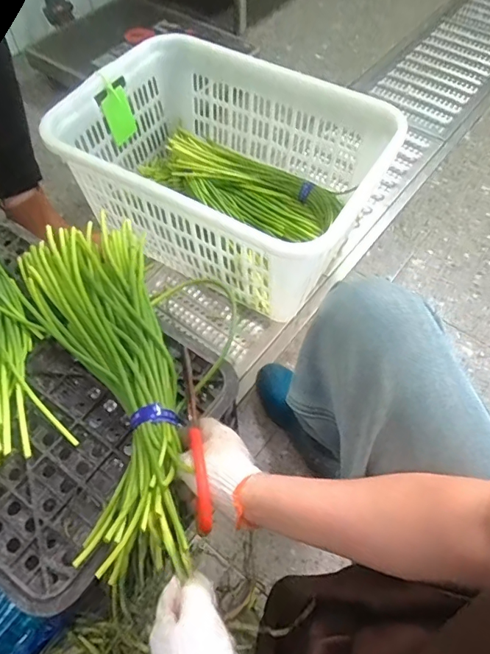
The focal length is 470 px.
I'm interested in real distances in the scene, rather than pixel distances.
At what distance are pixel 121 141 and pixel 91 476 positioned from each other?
2.450ft

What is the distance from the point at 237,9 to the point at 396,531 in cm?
153.0

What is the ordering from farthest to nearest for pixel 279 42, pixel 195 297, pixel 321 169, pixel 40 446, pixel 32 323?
1. pixel 279 42
2. pixel 321 169
3. pixel 195 297
4. pixel 32 323
5. pixel 40 446

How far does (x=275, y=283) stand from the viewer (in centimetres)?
82.3

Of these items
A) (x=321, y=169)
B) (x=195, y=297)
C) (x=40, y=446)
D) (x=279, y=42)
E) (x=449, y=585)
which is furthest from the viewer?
(x=279, y=42)

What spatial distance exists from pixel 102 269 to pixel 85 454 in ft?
0.801

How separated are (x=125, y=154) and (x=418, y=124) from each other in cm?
81.9

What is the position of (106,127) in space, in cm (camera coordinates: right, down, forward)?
(-28.6, -41.2, 97.3)

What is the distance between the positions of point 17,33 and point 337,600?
1.682 metres

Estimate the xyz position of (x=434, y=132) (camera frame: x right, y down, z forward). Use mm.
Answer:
(520, -532, 1295)

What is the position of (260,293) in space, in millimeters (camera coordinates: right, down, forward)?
(28, -62, 876)

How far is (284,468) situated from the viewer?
0.793 meters

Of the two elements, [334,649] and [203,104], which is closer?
[334,649]

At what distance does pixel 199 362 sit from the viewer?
23.85 inches

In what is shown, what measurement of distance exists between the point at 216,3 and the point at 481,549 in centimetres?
166.9

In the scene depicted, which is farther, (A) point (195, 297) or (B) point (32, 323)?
(A) point (195, 297)

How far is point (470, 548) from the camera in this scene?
1.072ft

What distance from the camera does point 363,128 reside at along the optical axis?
94.5 centimetres

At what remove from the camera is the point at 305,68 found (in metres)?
1.467

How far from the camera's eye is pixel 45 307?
62.8 centimetres

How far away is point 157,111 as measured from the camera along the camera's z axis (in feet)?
3.584

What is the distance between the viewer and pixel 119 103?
0.973 m

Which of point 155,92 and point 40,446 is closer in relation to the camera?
point 40,446
